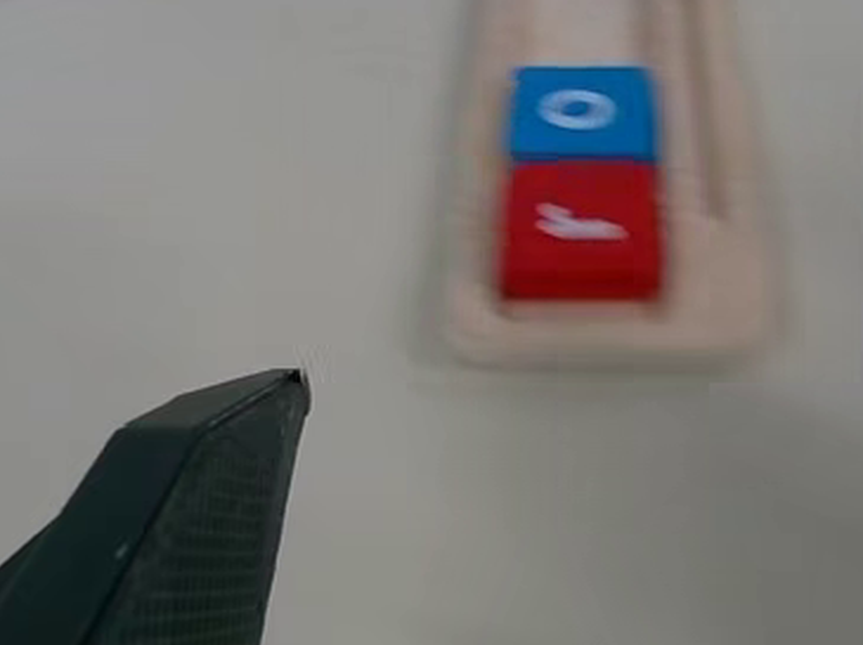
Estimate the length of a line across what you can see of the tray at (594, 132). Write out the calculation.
Real size ≈ 6.8 cm
Endpoints: (459, 132), (755, 132)
Size in pixels = 755 − 459 = 296 px
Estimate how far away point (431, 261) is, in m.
0.194
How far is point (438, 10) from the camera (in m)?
0.251
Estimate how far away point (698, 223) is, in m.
0.197
